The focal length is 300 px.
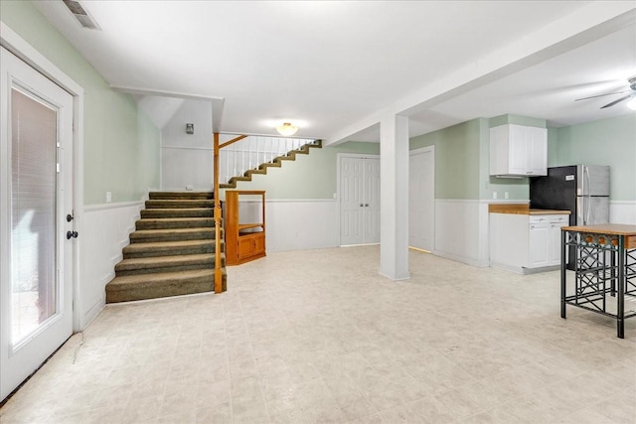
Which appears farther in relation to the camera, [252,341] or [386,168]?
[386,168]

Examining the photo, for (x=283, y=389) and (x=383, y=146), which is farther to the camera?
(x=383, y=146)

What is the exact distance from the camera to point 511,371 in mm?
1970

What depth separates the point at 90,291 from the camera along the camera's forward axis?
289 cm

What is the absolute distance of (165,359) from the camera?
217cm

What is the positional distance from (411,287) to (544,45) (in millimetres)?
2783

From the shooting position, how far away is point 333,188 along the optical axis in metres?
6.89

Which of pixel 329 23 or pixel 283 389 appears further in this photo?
pixel 329 23

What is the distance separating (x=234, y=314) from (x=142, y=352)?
89 cm

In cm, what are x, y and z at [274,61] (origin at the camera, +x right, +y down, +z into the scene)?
(-41, -145, 283)

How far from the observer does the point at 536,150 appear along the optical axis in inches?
192

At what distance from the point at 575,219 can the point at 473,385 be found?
4.21 meters

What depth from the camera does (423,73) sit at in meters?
3.10

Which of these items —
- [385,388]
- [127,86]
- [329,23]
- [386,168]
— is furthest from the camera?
[386,168]

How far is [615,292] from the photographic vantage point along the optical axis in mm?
3129

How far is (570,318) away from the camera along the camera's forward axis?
2828mm

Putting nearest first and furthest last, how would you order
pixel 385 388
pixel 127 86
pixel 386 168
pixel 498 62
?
1. pixel 385 388
2. pixel 498 62
3. pixel 127 86
4. pixel 386 168

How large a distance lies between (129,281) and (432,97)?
13.4 ft

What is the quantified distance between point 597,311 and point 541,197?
9.99 feet

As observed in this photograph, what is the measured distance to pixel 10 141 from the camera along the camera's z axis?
70.9 inches

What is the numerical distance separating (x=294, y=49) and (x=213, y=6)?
30.3 inches

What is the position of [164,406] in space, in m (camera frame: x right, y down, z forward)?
(-0.87, 1.10, 1.67)

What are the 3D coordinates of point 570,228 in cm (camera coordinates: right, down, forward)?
(238, 16, 278)
